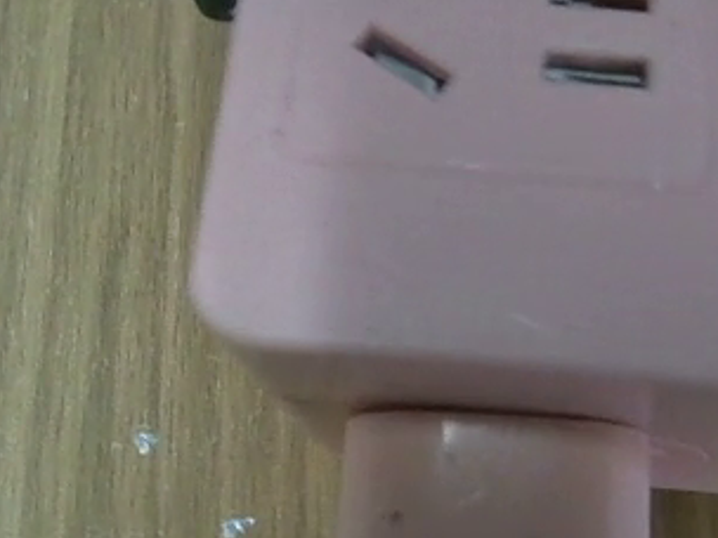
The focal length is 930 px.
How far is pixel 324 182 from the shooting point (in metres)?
0.065

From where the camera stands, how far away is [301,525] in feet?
0.457

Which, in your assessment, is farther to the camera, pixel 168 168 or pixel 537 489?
pixel 168 168

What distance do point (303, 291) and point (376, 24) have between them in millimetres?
20

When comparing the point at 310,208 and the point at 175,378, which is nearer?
the point at 310,208

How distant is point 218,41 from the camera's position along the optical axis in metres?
0.156

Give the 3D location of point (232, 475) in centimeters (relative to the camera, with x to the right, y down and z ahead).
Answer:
(-1.8, 3.1, 13.8)

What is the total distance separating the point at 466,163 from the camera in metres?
0.065

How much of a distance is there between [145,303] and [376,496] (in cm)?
7.7

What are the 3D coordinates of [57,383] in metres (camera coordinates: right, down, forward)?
(-0.041, 0.016, 0.134)

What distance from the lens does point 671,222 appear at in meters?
0.062

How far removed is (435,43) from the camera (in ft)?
0.222

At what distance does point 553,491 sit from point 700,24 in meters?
0.037

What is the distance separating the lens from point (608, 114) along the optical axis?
65 millimetres

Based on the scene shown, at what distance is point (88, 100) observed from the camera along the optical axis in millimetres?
146

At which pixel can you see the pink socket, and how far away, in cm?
[608, 119], 6.4 cm

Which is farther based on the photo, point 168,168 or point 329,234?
point 168,168
